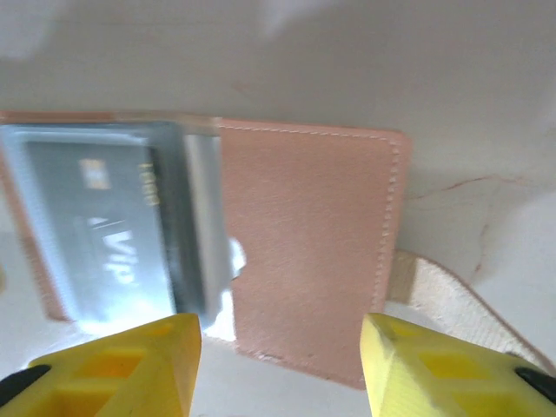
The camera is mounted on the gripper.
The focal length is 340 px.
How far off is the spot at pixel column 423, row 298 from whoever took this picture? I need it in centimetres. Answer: 13.3 cm
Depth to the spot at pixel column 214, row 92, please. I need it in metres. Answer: 0.114 m
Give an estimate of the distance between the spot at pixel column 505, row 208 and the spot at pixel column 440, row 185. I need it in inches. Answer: 0.9 in
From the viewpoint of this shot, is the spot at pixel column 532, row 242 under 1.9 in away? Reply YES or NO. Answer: NO
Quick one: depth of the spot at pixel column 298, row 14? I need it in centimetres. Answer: 10.0 cm
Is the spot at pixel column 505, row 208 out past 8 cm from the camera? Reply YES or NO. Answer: YES
